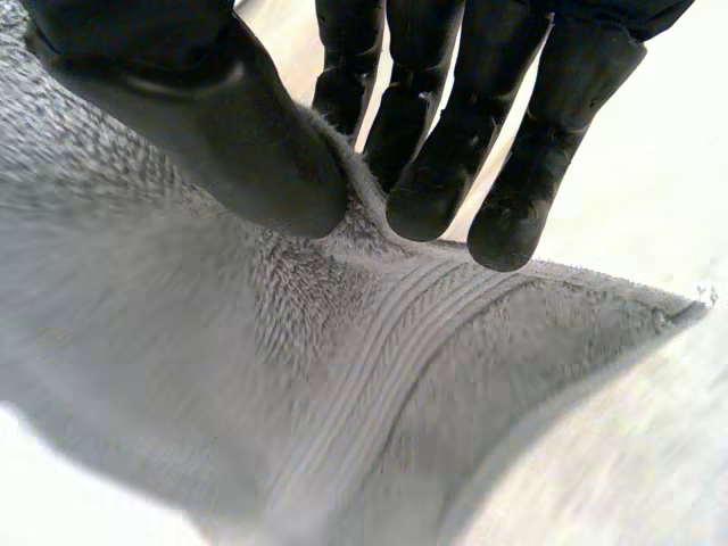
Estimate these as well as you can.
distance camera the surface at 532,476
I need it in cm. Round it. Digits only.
53
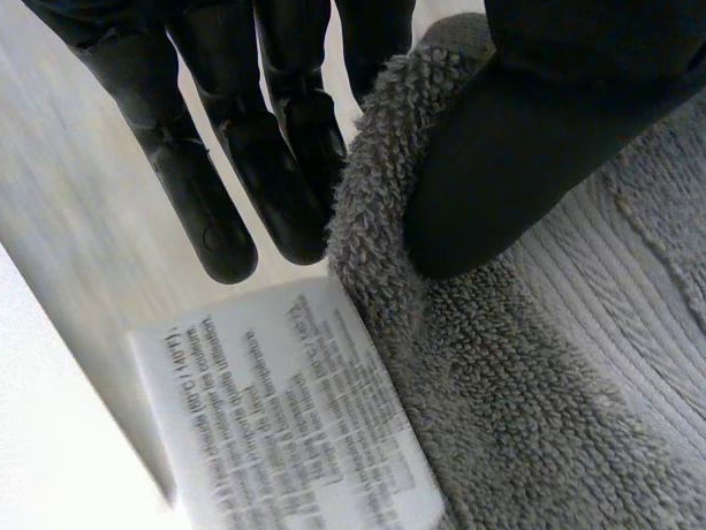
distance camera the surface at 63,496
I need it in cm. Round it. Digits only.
43
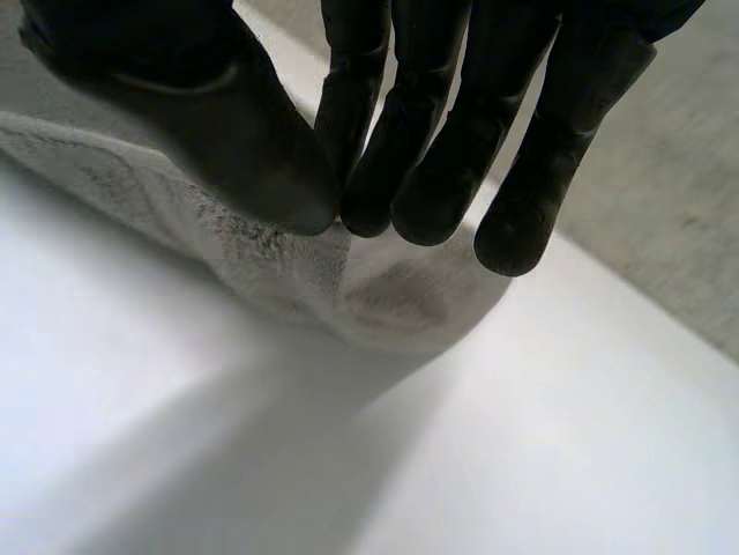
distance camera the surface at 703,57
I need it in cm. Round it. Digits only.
51
